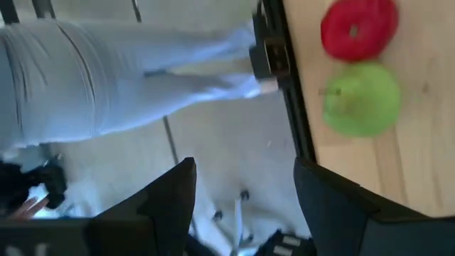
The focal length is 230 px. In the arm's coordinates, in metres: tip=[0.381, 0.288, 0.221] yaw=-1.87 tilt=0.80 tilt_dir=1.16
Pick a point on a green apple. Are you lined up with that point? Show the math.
Green apple: pixel (362, 102)
Spot straight below the gripper: (352, 118)
Gap right in the image ≈ 0.007 m
Gap up in the image ≈ 0.015 m
Image right, in the arm's axes = (cos(yaw), sin(yaw)) = (cos(-1.87), sin(-1.87)) = (-0.295, -0.956)
Image up, in the arm's axes = (-sin(yaw), cos(yaw)) = (0.956, -0.295)
Move = gap right · image right + gap up · image up = 0.007 · (-0.295, -0.956) + 0.015 · (0.956, -0.295) = (0.012, -0.011) m
New position = tip + move = (0.381, 0.288) + (0.012, -0.011) = (0.393, 0.277) m
Length of the move = √(0.012² + (-0.011)²) = 0.016 m
Lined up (within 0.02 m)? 0.016 < 0.02, so yes
